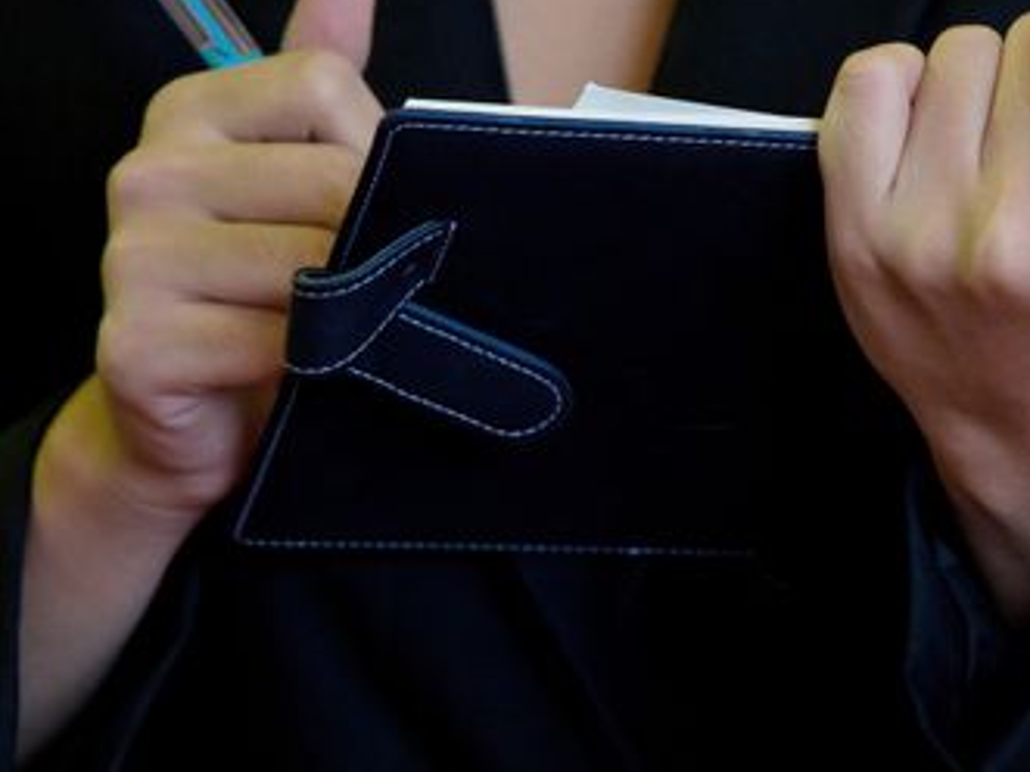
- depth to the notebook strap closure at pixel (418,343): 78 cm
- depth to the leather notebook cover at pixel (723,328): 80 cm
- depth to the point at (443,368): 79 cm
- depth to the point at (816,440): 83 cm
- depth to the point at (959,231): 75 cm
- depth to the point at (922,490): 82 cm
